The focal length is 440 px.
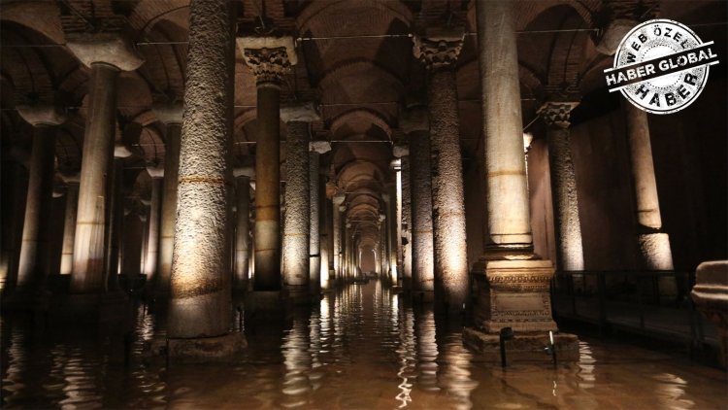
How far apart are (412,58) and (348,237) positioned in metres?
33.4

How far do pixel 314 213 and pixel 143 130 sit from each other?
29.9 feet

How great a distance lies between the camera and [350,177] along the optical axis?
3128 centimetres

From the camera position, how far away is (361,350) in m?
6.18

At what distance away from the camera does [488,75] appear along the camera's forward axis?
6.15m

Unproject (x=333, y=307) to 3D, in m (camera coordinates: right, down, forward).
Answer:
(-0.90, 3.02, 13.06)

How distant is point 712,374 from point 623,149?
41.4ft

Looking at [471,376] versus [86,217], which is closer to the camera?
[471,376]

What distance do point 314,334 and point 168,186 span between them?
744cm

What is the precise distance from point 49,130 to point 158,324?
295 inches

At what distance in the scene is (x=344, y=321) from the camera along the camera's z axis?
9586 millimetres

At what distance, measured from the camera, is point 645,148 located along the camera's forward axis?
10.8 metres

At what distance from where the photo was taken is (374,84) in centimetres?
1738

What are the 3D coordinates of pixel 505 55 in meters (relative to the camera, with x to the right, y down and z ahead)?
(1.94, -2.05, 6.10)

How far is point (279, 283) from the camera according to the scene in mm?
10180

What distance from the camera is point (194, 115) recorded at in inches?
227

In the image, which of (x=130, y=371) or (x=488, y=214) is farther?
(x=488, y=214)

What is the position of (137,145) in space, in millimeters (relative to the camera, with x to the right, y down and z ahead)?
(-8786, -2314, 17188)

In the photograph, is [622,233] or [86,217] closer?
[86,217]

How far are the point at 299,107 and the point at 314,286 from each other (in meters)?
6.42

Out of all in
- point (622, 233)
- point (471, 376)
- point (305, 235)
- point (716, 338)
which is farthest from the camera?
point (622, 233)

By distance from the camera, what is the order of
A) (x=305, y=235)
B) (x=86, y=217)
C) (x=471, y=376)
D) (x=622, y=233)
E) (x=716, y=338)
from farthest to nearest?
(x=622, y=233) → (x=305, y=235) → (x=86, y=217) → (x=716, y=338) → (x=471, y=376)

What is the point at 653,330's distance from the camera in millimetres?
6297
